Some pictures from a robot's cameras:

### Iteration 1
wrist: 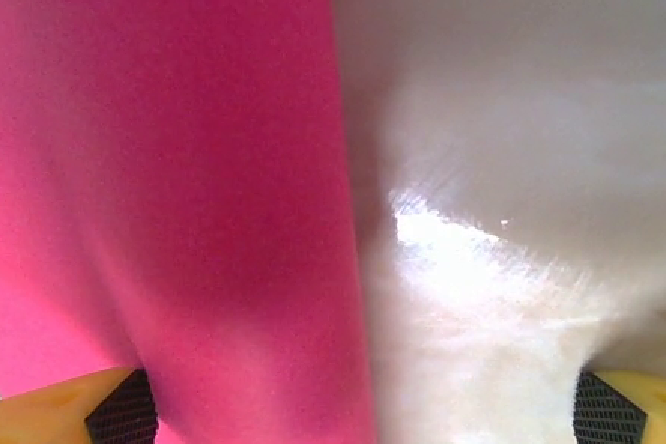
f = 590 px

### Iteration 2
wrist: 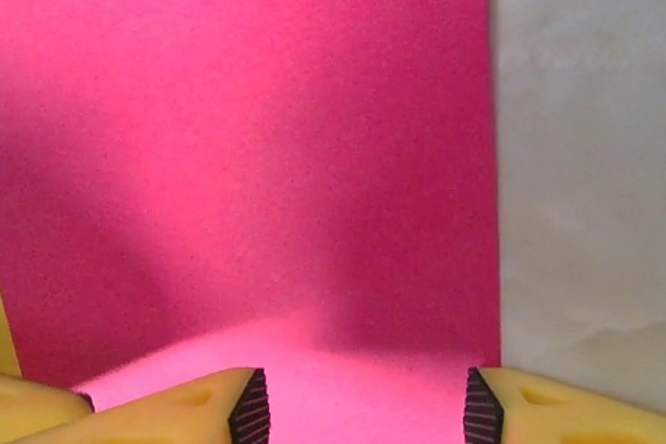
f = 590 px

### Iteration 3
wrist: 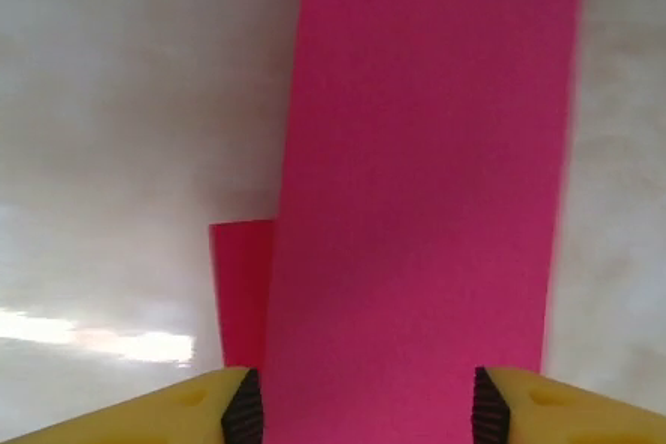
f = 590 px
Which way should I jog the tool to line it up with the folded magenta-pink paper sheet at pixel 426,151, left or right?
Right
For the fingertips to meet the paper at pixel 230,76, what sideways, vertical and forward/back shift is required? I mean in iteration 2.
22 millimeters left; 45 millimeters up; 22 millimeters forward
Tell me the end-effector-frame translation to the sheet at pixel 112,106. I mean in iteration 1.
32 millimeters left; 48 millimeters up; 1 millimeter forward
